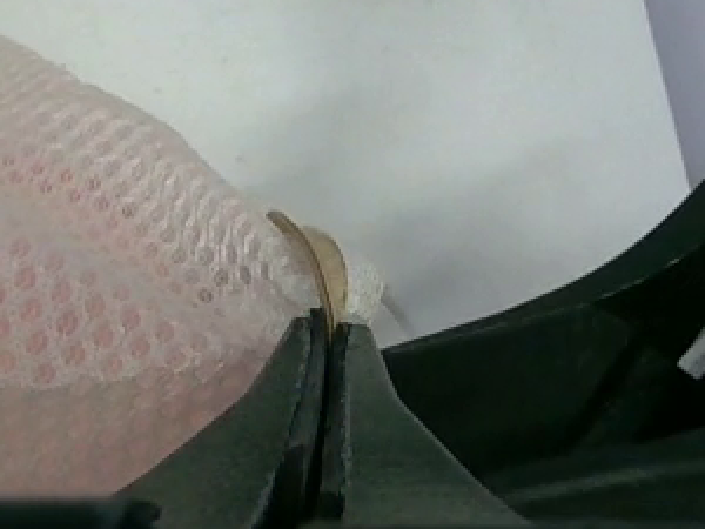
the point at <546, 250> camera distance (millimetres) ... 510
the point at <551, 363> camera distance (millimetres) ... 202
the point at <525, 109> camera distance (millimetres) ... 510
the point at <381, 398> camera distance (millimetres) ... 108
